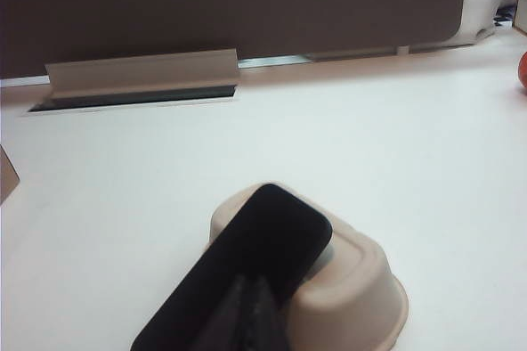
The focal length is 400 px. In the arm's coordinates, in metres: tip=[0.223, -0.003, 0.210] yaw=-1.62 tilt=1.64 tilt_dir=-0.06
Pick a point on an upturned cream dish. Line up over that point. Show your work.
Upturned cream dish: pixel (352, 281)
Spot straight below the gripper: below the picture
Error right in the picture ≈ 0.037 m
Error up in the picture ≈ 0.135 m
Picture right, in the arm's axes = (cos(yaw), sin(yaw)) = (cos(-1.62), sin(-1.62)) = (-0.049, -0.999)
Picture up, in the arm's axes = (-sin(yaw), cos(yaw)) = (0.999, -0.049)
Move = error right × picture right + error up × picture up = 0.037 × (-0.049, -0.999) + 0.135 × (0.999, -0.049) = (0.133, -0.044) m
Goal = tip + move = (0.223, -0.003) + (0.133, -0.044) = (0.356, -0.047) m
Distance to move = √(0.133² + (-0.044)²) = 0.140 m
Lined up to begin with (within 0.02 m)? 0.140 ≥ 0.02, so no
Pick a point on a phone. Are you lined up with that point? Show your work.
Phone: pixel (259, 257)
Spot straight below the gripper: below the picture
Error right in the picture ≈ -0.027 m
Error up in the picture ≈ 0.150 m
Picture right, in the arm's axes = (cos(yaw), sin(yaw)) = (cos(-1.62), sin(-1.62)) = (-0.049, -0.999)
Picture up, in the arm's axes = (-sin(yaw), cos(yaw)) = (0.999, -0.049)
Move = error right × picture right + error up × picture up = -0.027 × (-0.049, -0.999) + 0.150 × (0.999, -0.049) = (0.151, 0.020) m
Goal = tip + move = (0.223, -0.003) + (0.151, 0.020) = (0.374, 0.017) m
Distance to move = √(0.151² + 0.020²) = 0.152 m
Lined up (within 0.02 m)? 0.152 ≥ 0.02, so no
